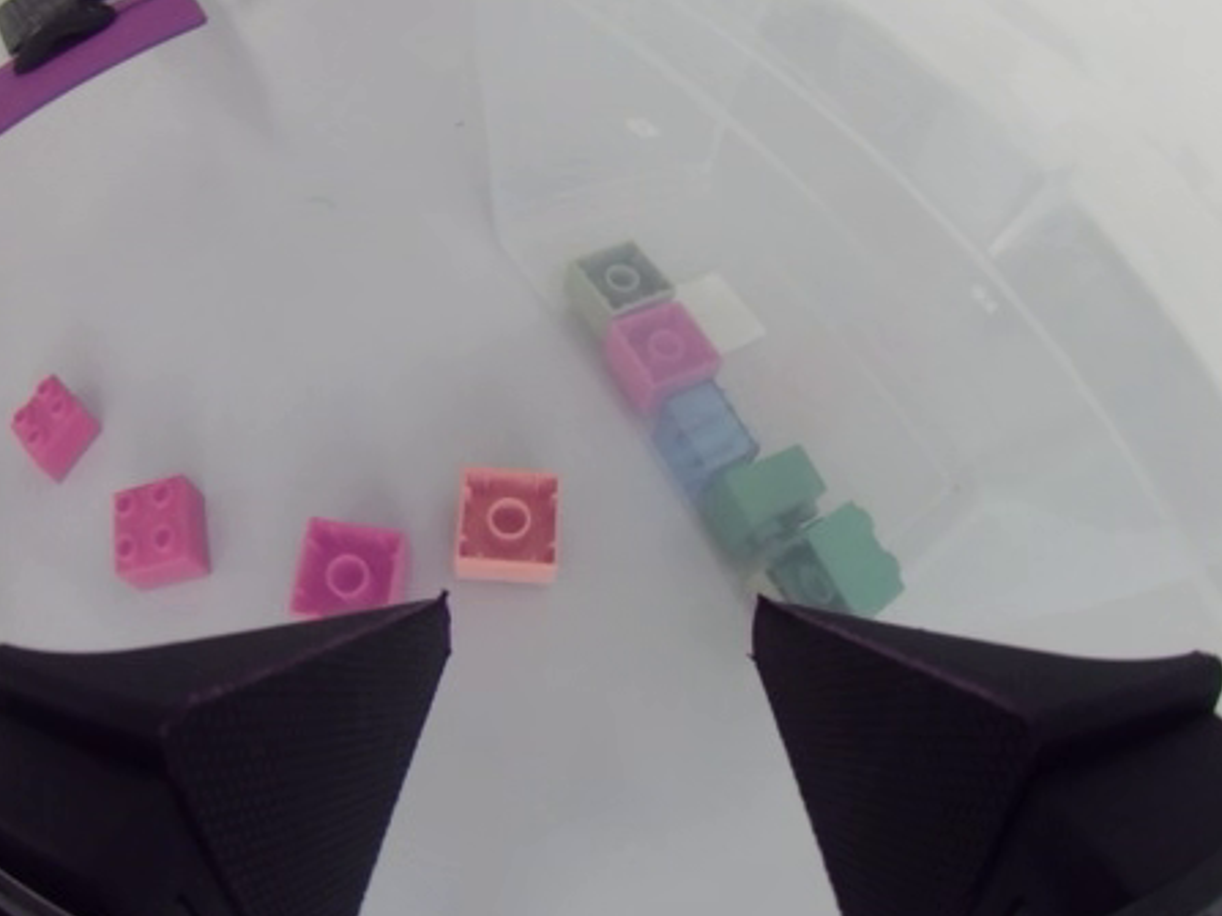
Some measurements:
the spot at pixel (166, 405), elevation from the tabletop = 0.0 cm
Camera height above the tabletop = 20.1 cm
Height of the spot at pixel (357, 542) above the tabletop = 1.9 cm
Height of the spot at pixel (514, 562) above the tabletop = 2.2 cm
